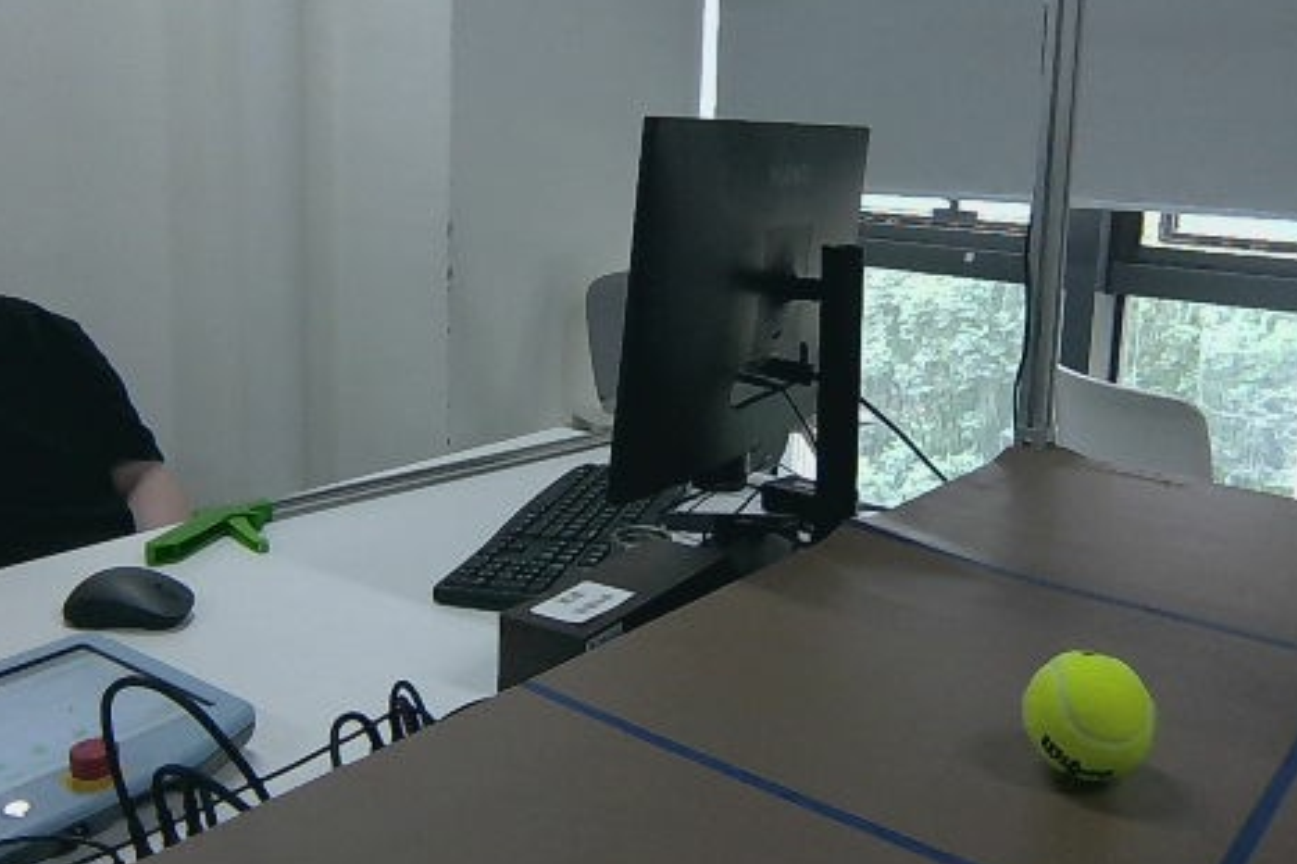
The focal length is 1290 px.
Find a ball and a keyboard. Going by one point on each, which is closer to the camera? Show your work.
Ball: pixel (1087, 701), depth ~ 68.3 cm
Keyboard: pixel (562, 529), depth ~ 135.6 cm
Comparison: 68.3 < 135.6
Closer to the camera: ball
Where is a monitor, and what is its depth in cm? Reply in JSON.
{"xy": [740, 334], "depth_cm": 120.3}
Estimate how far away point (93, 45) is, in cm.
250.5
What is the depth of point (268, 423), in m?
2.58
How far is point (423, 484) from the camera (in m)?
1.55
